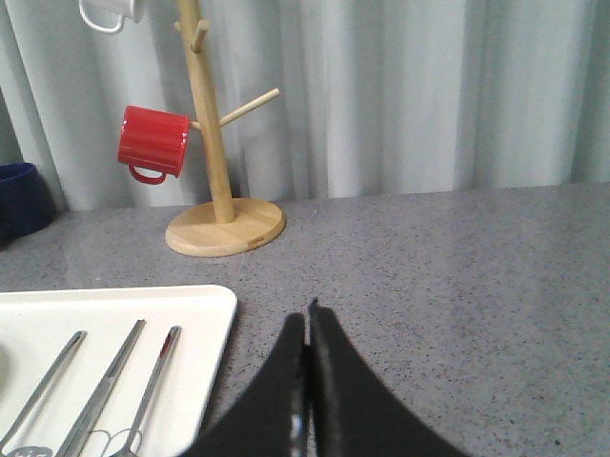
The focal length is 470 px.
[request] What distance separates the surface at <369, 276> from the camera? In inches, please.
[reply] 18.7 in
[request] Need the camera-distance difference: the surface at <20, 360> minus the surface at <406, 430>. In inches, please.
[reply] 13.0 in
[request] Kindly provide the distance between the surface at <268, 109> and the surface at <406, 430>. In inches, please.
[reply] 23.1 in
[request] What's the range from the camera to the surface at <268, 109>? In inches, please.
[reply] 24.5 in
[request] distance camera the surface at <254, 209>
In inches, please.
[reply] 24.4 in
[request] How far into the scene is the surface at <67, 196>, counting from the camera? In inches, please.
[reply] 27.2 in
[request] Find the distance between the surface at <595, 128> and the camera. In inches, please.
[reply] 24.6 in
